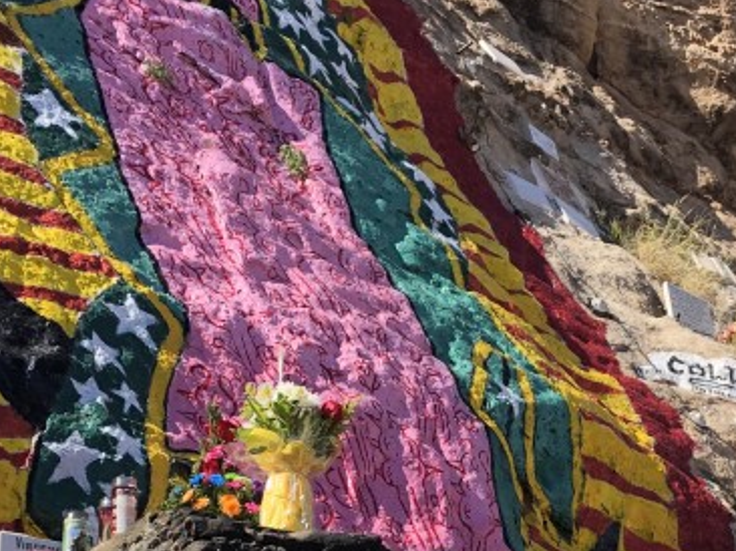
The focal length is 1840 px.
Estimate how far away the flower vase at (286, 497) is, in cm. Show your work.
Opposite edges: (286, 470), (286, 532)
True size ≈ 21.1 cm
Apparent size = 532 − 470 = 62 px
Depth = focal length × true size / apparent size = 1840 × 21.1 / 62 = 626.2 cm
